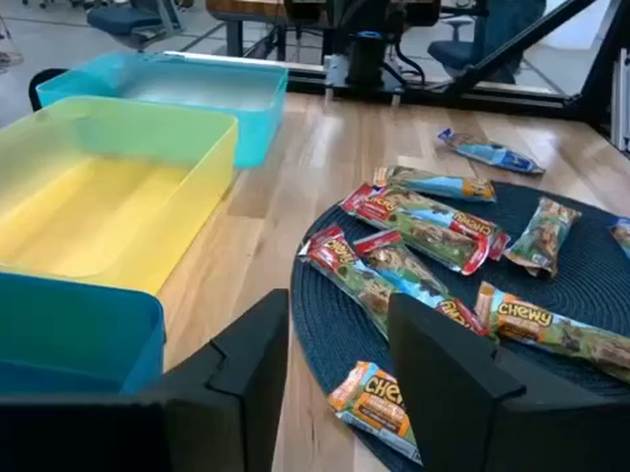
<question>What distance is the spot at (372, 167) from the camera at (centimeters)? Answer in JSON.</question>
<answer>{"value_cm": 51.8}</answer>
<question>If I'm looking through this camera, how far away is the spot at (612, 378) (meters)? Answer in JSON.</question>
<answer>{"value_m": 0.286}</answer>
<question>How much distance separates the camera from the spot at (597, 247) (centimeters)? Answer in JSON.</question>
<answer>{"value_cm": 40.8}</answer>
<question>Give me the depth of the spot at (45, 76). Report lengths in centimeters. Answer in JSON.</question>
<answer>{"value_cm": 55.3}</answer>
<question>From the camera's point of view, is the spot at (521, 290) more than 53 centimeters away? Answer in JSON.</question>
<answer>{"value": false}</answer>
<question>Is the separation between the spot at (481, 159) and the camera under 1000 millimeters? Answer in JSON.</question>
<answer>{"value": true}</answer>
